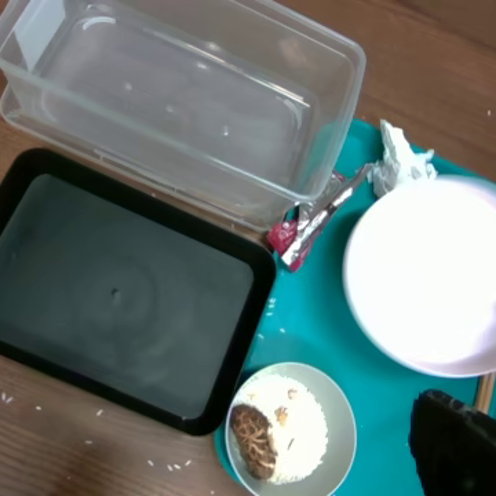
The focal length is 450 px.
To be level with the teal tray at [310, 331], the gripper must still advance 30.7 centimeters.
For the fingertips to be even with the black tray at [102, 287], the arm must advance 30.0 centimeters.
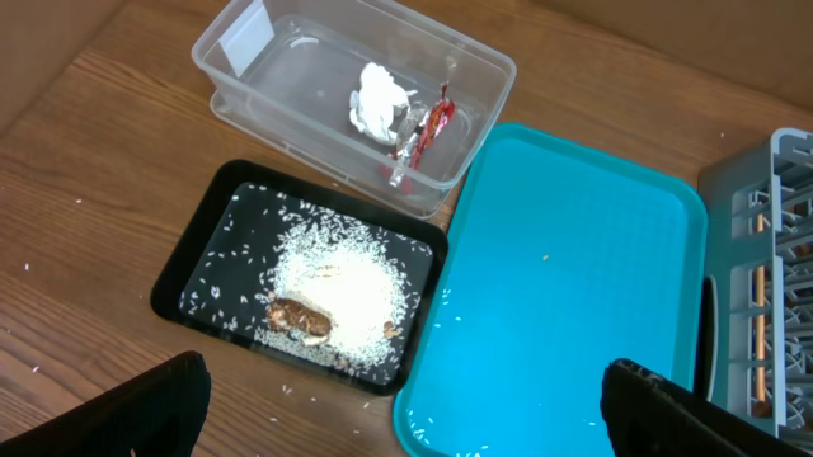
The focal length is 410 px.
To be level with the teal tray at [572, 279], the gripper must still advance 33.9 centimeters.
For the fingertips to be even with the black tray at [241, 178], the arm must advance 38.8 centimeters.
